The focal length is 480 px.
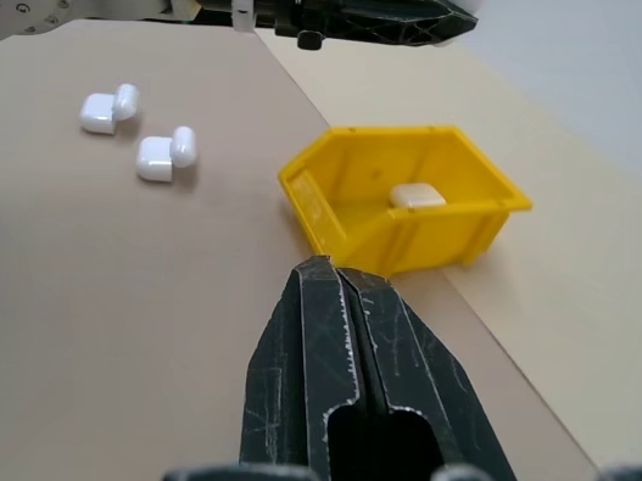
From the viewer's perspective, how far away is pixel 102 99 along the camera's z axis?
0.442 m

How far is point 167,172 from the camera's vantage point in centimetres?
39.6

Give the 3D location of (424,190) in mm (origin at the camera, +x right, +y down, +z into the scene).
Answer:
(96, -47, 452)

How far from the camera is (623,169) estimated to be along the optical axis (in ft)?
2.031

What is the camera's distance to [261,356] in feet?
0.218

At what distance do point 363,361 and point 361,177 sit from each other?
1.218 ft

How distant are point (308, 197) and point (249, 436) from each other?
32.7 cm

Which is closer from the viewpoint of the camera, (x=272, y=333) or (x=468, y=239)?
(x=272, y=333)

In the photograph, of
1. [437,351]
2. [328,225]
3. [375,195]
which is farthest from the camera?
[375,195]

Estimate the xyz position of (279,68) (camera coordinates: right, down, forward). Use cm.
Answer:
(-5.5, -22.7, 63.4)

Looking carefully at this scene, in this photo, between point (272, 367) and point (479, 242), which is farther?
point (479, 242)

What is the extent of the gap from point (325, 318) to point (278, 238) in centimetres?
32.3

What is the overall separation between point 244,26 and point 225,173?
7.99 inches

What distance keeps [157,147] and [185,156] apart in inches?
1.24

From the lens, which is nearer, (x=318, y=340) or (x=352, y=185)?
(x=318, y=340)

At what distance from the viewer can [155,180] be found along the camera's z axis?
15.80 inches

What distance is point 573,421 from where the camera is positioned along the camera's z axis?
329 millimetres

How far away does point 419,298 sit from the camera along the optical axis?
379 mm

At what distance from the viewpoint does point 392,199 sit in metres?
0.449

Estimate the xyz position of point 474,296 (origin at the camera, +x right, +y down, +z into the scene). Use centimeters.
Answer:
(12.5, 4.6, 39.7)

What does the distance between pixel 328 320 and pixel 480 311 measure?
0.345 metres

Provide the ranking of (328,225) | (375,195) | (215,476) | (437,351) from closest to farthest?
(215,476)
(437,351)
(328,225)
(375,195)

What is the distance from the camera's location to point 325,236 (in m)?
0.354
